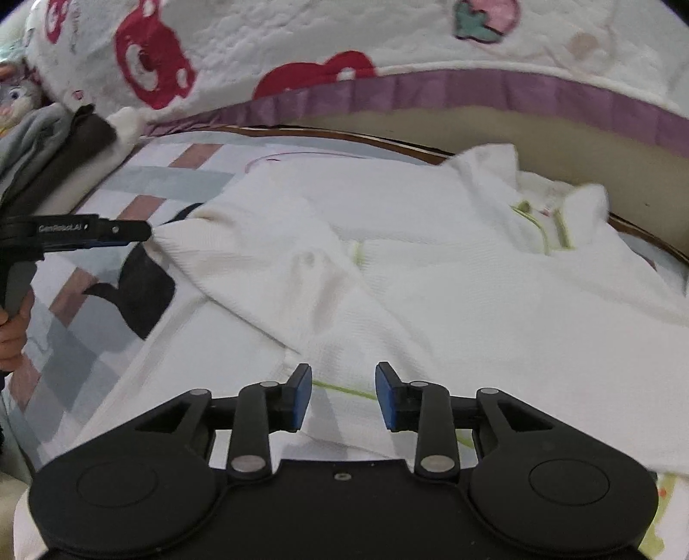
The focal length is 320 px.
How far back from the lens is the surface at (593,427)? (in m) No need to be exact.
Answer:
about 0.16 metres
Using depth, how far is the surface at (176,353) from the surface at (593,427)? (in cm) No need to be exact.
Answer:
about 32 centimetres
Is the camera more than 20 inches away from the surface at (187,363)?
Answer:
no
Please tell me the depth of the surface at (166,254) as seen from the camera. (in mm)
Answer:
about 269 millimetres
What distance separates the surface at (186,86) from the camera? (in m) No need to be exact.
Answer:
about 0.41 metres
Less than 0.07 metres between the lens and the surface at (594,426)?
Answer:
no
